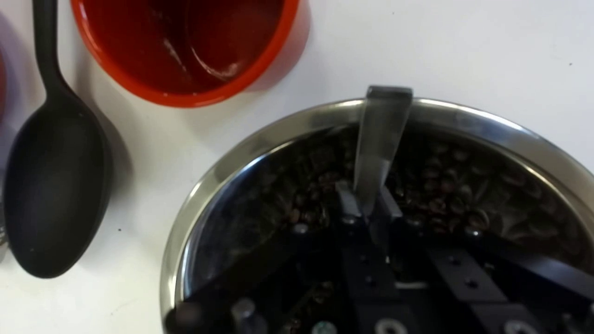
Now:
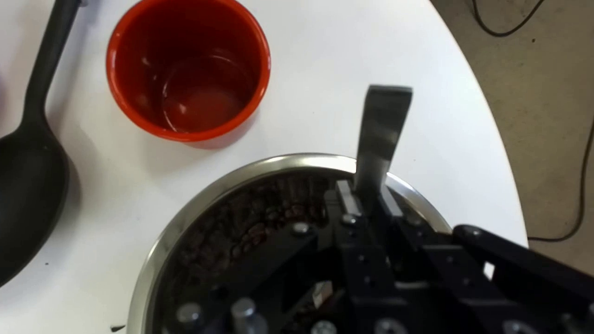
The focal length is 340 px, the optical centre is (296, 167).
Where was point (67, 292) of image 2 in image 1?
[142, 257]
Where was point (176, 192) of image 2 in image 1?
[226, 150]
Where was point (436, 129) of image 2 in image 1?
out of view
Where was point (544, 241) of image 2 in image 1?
out of view
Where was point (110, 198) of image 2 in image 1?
[159, 161]
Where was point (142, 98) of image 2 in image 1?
[151, 44]
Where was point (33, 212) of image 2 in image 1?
[83, 188]
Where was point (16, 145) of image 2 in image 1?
[50, 117]
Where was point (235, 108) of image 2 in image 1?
[281, 30]
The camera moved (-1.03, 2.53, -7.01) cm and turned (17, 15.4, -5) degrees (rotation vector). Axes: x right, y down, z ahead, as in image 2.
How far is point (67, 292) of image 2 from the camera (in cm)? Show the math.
In image 1: (142, 257)
Lens distortion: small
With the camera's turn undone = (142, 257) rotated by (-17, -15.4, 5) degrees = (-40, 388)
Shift in x = -40 - 67 = -107 px
Pixels from centre = -40 - 296 = -336 px
Depth = (focal length * move right - pixels from centre * move ahead) / shift = (340 * (-1.03) - (-336) * (-7.01)) / (-107) = (-350.2 - 2355.36) / (-107) = -2705.56 / (-107) = 25.3 cm
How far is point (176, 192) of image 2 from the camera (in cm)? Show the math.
In image 1: (226, 150)
Lens distortion: small
With the camera's turn undone = (226, 150) rotated by (-17, -15.4, 5) degrees = (116, 245)
Shift in x = 116 - 176 = -60 px
Pixels from centre = 116 - 296 = -180 px
Depth = (focal length * move right - pixels from centre * move ahead) / shift = (340 * (-1.03) - (-180) * (-7.01)) / (-60) = (-350.2 - 1261.8) / (-60) = -1612 / (-60) = 26.9 cm
